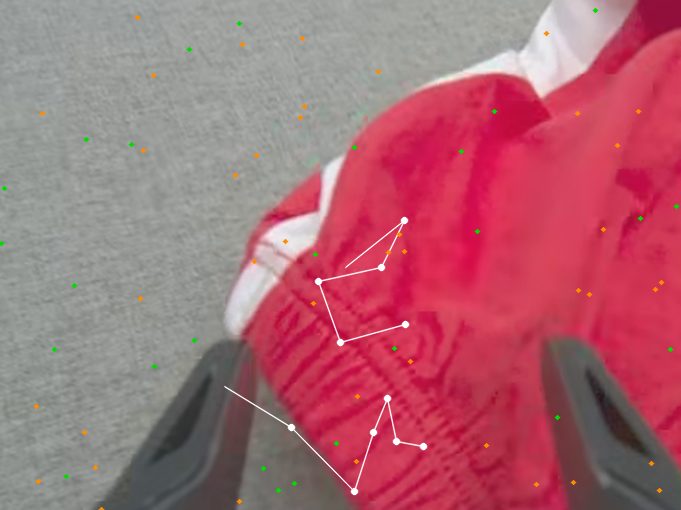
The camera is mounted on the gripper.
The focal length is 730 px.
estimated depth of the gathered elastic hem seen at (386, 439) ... 4.4 inches
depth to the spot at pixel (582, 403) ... 3.4 inches
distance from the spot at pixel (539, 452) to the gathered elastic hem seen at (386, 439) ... 1.0 inches
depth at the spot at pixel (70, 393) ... 6.2 inches
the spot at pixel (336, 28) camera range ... 9.8 inches
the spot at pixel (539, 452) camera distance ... 4.6 inches
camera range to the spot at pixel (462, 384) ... 4.6 inches
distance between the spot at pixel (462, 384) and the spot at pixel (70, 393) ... 3.4 inches
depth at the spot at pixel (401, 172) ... 5.6 inches
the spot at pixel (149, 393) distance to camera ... 6.2 inches
